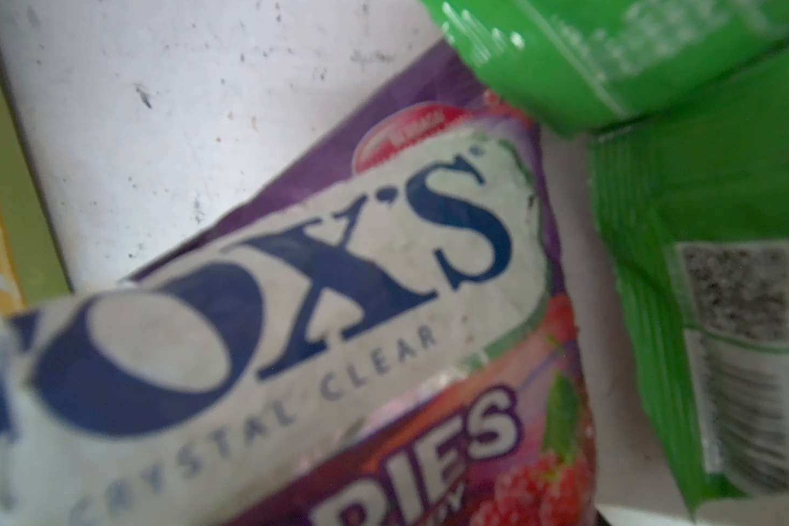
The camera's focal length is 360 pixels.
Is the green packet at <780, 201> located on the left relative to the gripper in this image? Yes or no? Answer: no
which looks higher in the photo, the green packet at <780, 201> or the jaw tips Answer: the green packet at <780, 201>
